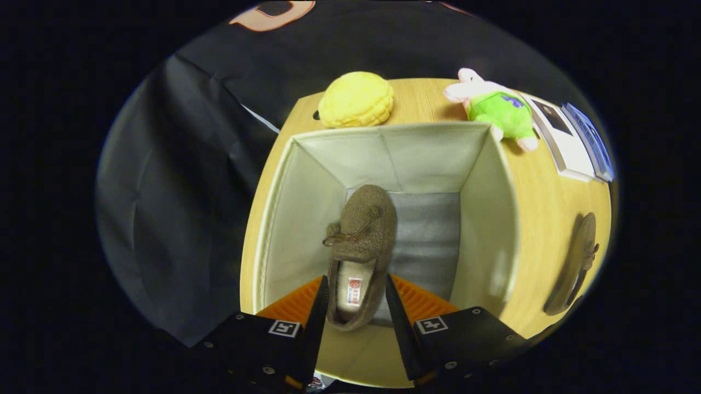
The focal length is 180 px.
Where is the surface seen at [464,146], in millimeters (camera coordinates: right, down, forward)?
(103, -62, 139)

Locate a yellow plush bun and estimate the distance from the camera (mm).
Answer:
(355,99), 261 mm

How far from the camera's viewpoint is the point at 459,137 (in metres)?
0.13

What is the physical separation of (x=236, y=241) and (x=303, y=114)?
2.154ft

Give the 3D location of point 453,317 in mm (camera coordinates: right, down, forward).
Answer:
(48, 64, 61)

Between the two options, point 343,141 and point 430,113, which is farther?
point 430,113

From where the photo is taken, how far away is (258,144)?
2.330ft

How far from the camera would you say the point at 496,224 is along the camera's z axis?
0.11m

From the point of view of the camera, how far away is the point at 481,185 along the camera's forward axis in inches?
5.93

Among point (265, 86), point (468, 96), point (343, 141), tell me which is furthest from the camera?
point (265, 86)

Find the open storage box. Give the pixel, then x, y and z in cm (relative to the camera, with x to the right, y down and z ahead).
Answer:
(285,219), at (-6.9, 1.7, 16.4)

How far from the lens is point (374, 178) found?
0.24m

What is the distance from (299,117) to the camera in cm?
47.1

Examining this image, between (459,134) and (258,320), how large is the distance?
20.4cm

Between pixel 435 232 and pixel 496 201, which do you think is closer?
pixel 496 201

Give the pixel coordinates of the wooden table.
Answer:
[553,230]

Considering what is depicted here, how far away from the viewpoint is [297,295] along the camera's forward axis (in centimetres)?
10.7

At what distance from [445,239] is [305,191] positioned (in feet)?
0.68

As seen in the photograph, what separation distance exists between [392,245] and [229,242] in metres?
0.73

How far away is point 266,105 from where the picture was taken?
25.31 inches
